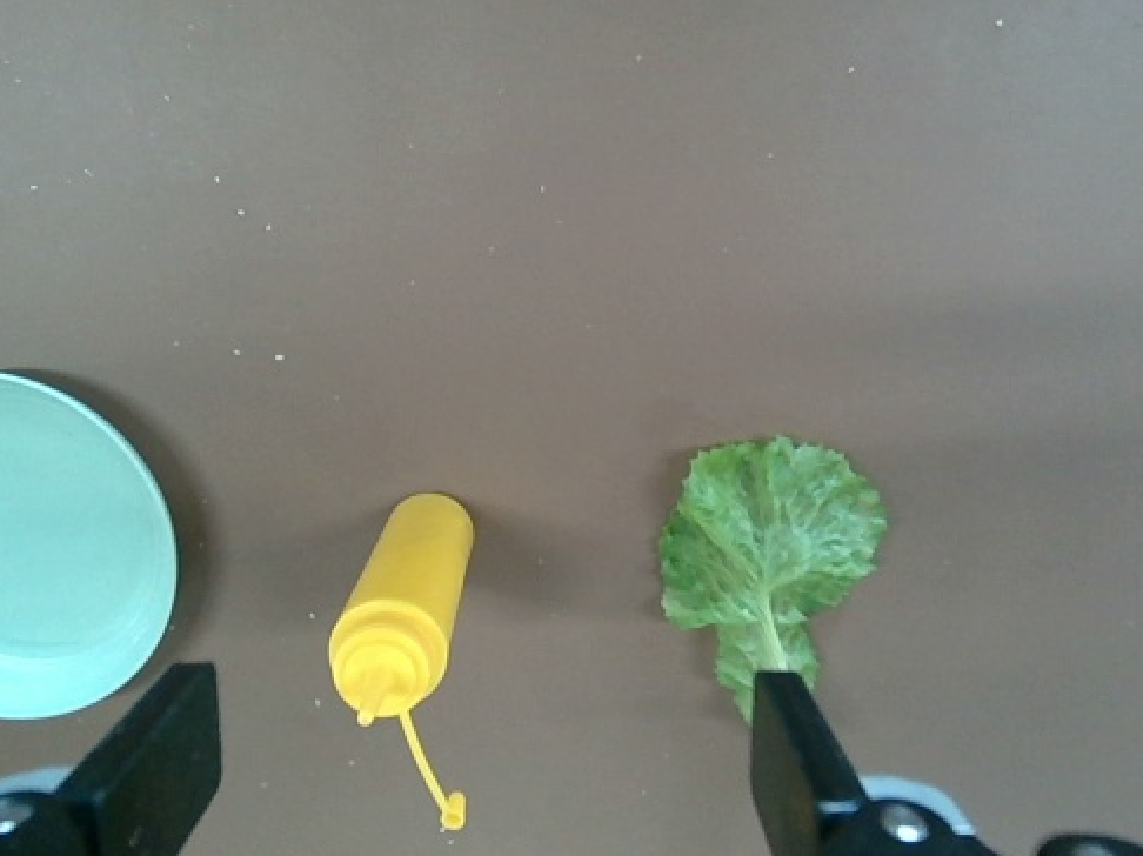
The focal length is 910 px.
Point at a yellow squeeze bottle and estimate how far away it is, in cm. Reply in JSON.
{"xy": [389, 643], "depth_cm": 34.7}
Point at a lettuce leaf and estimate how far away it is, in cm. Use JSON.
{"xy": [774, 530], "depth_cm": 46.8}
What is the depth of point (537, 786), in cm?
52.7
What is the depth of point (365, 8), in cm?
44.4
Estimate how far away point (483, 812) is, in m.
0.532
